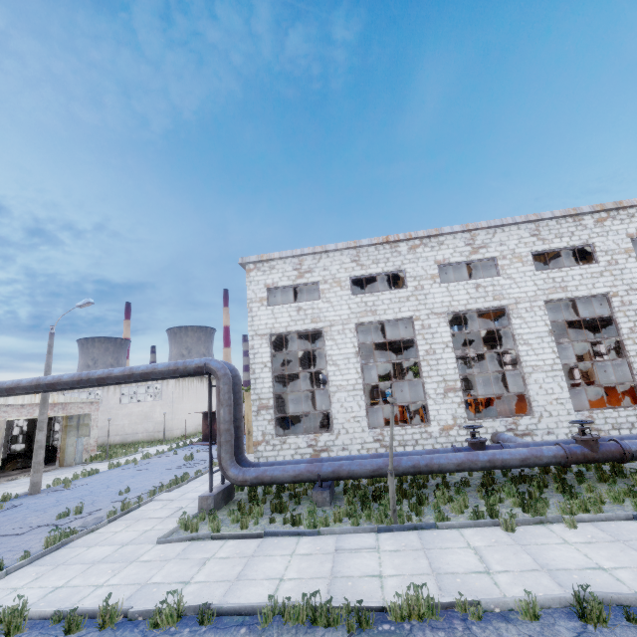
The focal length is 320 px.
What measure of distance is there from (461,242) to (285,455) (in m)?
13.8

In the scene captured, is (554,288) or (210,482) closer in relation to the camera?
(210,482)

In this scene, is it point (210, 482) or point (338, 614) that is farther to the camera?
point (210, 482)

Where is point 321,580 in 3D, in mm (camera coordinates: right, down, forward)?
(68, 5156, 6262)

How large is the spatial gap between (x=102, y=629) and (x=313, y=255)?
15.1 m

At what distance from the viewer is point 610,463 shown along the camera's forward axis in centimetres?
1157

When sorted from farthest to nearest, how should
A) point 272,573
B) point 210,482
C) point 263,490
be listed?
point 263,490 → point 210,482 → point 272,573

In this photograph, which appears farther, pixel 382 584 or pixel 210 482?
pixel 210 482

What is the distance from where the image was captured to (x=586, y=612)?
4.56 metres

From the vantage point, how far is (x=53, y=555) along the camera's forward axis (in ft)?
28.4

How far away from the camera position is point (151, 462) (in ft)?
77.0

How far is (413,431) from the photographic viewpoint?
14.7 meters

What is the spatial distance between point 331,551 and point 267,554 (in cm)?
155

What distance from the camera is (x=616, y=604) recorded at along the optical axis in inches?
191

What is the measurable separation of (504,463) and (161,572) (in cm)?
983

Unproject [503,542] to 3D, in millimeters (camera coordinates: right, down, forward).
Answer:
(4080, 4960, 7039)

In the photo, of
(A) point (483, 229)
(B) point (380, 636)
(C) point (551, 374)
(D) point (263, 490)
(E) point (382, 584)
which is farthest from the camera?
(A) point (483, 229)

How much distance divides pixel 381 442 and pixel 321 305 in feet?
23.8

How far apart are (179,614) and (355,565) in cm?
340

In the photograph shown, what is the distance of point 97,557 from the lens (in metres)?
8.27

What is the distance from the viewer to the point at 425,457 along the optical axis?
10461 millimetres

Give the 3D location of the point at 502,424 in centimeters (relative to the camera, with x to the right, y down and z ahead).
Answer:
(820, 473, 1423)

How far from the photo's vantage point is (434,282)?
1608 cm
